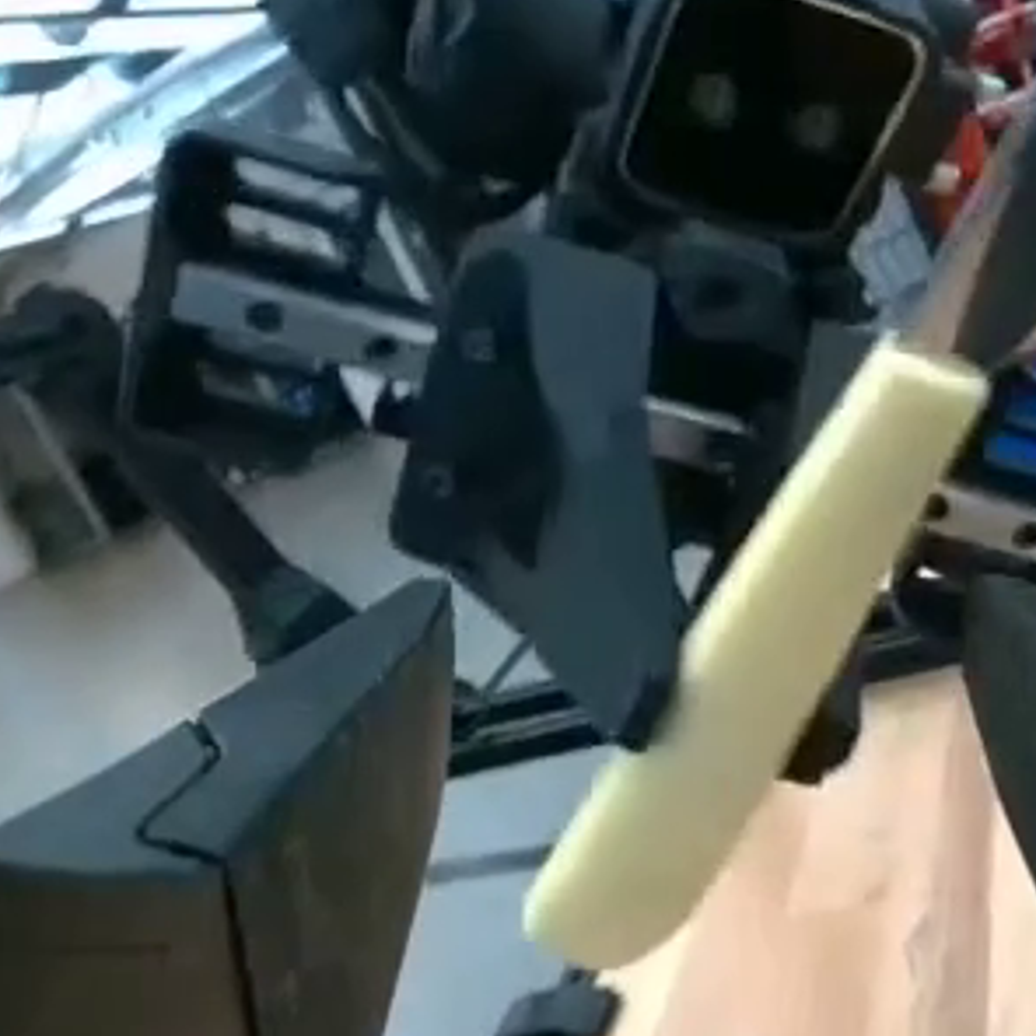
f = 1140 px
- How far should the jaws open to grab the pale yellow knife handle? Reply in plain English.
- Somewhere near 15 millimetres.
